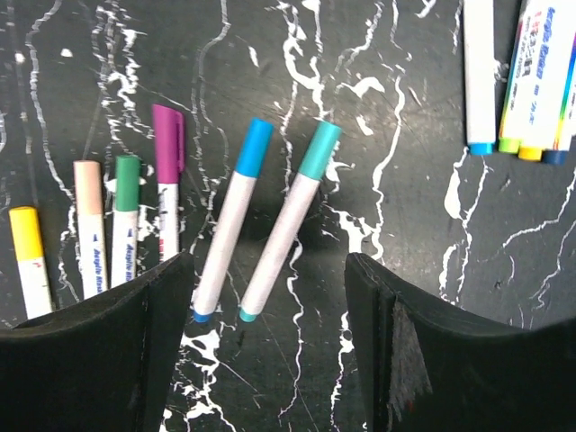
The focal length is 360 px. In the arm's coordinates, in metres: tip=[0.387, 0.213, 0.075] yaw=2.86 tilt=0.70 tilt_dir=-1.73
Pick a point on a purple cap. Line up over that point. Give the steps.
Purple cap: pixel (168, 121)
Where the gripper would land: (281, 232)
Gap right in the picture ≈ -0.059 m
Gap up in the picture ≈ 0.060 m
Picture right, in the arm's axes = (cos(yaw), sin(yaw)) = (cos(2.86), sin(2.86)) = (-0.961, 0.278)
Picture up, in the arm's axes = (-sin(yaw), cos(yaw)) = (-0.278, -0.961)
Move = gap right × picture right + gap up × picture up = -0.059 × (-0.961, 0.278) + 0.060 × (-0.278, -0.961) = (0.040, -0.074) m
Goal = tip + move = (0.387, 0.213) + (0.040, -0.074) = (0.427, 0.139) m
Distance to move = √(0.040² + (-0.074)²) = 0.084 m
Lined up before the move (within 0.02 m)? 0.084 ≥ 0.02, so no
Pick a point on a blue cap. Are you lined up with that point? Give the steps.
Blue cap: pixel (250, 159)
Where the gripper would land: (281, 232)
Gap right in the picture ≈ -0.016 m
Gap up in the picture ≈ 0.040 m
Picture right, in the arm's axes = (cos(yaw), sin(yaw)) = (cos(2.86), sin(2.86)) = (-0.961, 0.278)
Picture up, in the arm's axes = (-sin(yaw), cos(yaw)) = (-0.278, -0.961)
Move = gap right × picture right + gap up × picture up = -0.016 × (-0.961, 0.278) + 0.040 × (-0.278, -0.961) = (0.004, -0.043) m
Goal = tip + move = (0.387, 0.213) + (0.004, -0.043) = (0.391, 0.170) m
Distance to move = √(0.004² + (-0.043)²) = 0.043 m
Lined up (within 0.02 m)? 0.043 ≥ 0.02, so no
